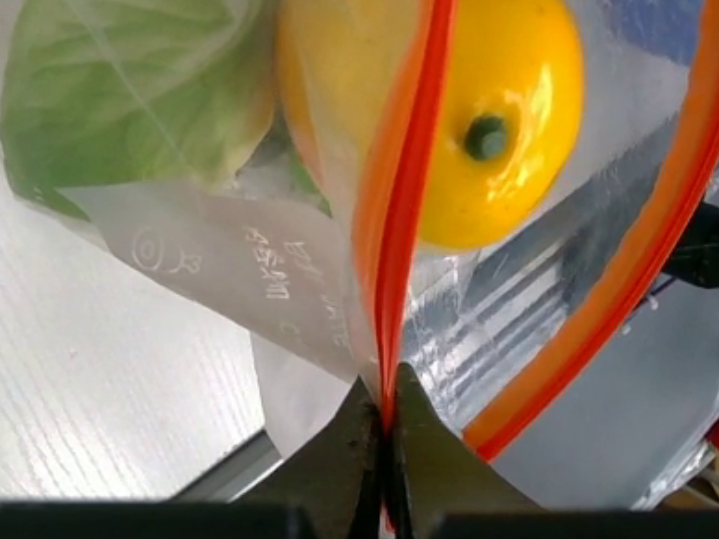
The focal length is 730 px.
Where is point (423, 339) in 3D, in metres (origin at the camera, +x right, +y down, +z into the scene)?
(0.040, 0.043, 0.444)

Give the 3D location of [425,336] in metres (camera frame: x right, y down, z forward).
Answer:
(0.041, 0.040, 0.445)

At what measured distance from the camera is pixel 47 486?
0.298m

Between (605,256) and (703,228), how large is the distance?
0.247ft

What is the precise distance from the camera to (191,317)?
0.317 meters

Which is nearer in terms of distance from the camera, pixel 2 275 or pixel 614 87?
pixel 2 275

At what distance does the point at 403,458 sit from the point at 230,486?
29.8 centimetres

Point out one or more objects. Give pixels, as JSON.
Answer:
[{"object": "yellow-orange fruit", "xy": [517, 82]}, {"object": "orange-red zipper", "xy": [416, 175]}]

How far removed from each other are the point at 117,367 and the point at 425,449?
0.231 metres

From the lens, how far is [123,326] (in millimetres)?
295

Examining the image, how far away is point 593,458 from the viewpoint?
71.9cm

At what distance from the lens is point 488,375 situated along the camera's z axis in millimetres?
507

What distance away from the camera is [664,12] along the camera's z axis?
48.3cm

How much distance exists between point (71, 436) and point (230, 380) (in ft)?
0.249

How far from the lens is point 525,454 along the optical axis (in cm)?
60.3

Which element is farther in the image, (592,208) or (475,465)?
(592,208)

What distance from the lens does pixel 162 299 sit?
11.90 inches

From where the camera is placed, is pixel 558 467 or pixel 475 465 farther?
pixel 558 467
